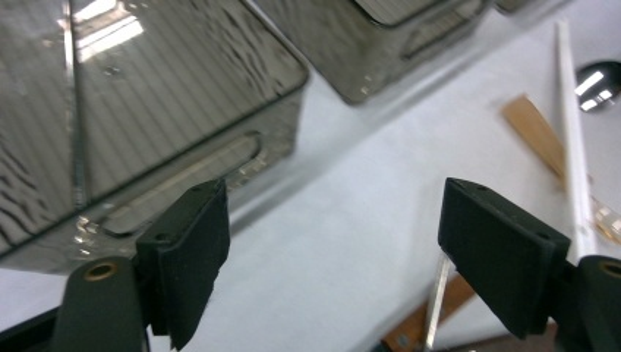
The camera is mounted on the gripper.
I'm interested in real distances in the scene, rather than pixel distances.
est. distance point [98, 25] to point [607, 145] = 0.41 m
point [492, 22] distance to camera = 0.29 m
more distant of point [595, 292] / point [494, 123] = point [494, 123]
